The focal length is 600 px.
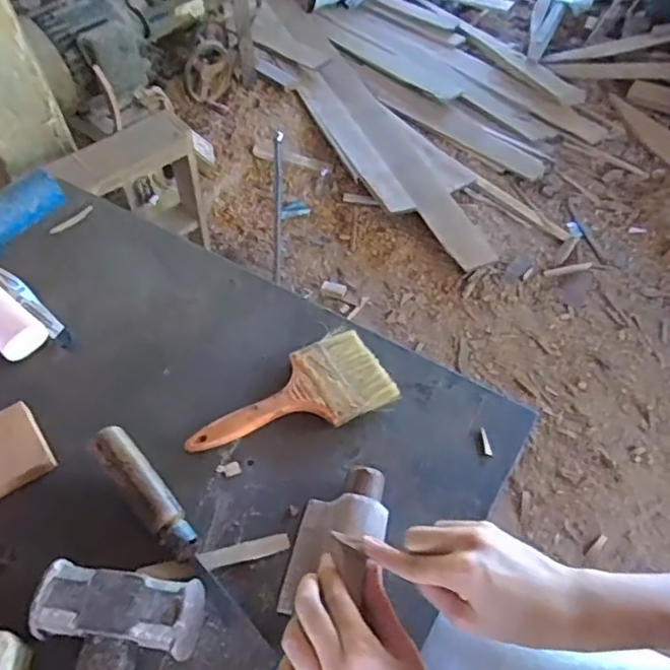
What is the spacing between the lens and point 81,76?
138.2 cm

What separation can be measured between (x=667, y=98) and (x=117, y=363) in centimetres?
227.8

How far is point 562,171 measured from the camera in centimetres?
205.4

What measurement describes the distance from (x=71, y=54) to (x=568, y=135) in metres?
1.640

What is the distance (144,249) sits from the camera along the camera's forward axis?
2.278 feet

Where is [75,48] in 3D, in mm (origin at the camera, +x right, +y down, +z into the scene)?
(-582, -644, 1335)

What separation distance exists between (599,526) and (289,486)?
1.006 meters

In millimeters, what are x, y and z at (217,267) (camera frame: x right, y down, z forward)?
(-132, -76, 670)

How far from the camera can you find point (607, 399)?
1.477 m

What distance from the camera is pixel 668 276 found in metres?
1.738

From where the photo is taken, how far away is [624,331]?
1.603 metres

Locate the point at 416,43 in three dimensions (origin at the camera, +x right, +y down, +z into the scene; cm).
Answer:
(35.3, -126.2, 257.3)

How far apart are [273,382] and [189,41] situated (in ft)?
6.587

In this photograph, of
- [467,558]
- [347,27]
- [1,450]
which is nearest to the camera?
[467,558]

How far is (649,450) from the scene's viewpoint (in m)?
1.372

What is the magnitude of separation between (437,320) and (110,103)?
1000mm

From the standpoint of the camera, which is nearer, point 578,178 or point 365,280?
point 365,280

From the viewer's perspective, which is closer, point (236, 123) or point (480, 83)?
point (236, 123)

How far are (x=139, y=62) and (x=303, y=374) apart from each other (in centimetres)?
120.6

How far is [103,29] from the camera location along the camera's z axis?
1.337 metres

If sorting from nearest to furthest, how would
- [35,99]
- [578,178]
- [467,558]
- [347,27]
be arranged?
[467,558]
[35,99]
[578,178]
[347,27]

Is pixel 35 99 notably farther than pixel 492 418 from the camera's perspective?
Yes

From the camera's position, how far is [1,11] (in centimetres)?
105.6
